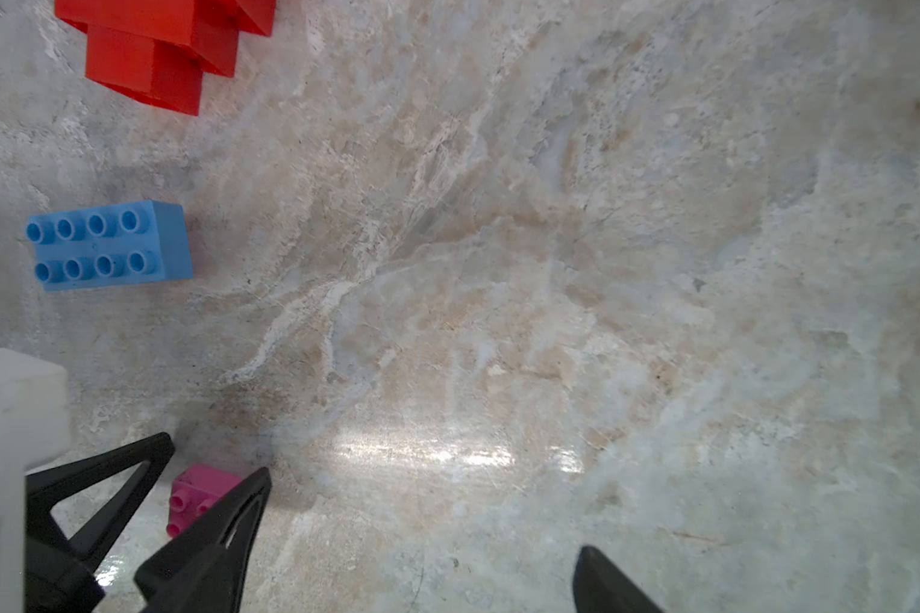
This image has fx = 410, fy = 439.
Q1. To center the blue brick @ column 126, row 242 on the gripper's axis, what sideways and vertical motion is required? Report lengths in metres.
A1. Left 0.124 m, up 0.044 m

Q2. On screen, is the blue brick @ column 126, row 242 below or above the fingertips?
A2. Above

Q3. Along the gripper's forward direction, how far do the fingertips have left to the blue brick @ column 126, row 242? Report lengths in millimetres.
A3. Roughly 111 mm

